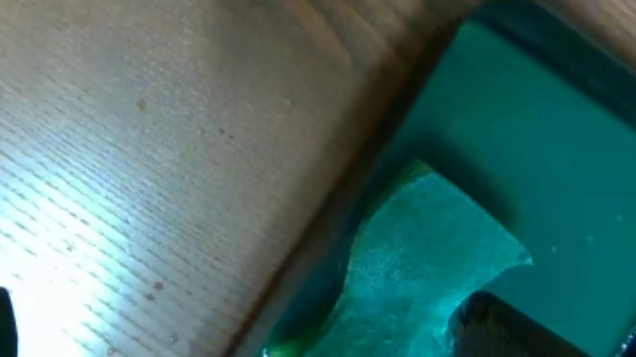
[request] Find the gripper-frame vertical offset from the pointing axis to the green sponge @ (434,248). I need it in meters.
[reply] The TCP, moving up or down in the tool frame to center on the green sponge @ (434,248), needs to go 0.092 meters down.
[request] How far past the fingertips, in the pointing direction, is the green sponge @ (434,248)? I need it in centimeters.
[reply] Only counting the approach direction, the green sponge @ (434,248) is forward of the fingertip plane by 13.3 centimeters.
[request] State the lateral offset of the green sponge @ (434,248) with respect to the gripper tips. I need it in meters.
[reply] For the fingers to line up with the green sponge @ (434,248), the hand should shift 0.088 meters right.
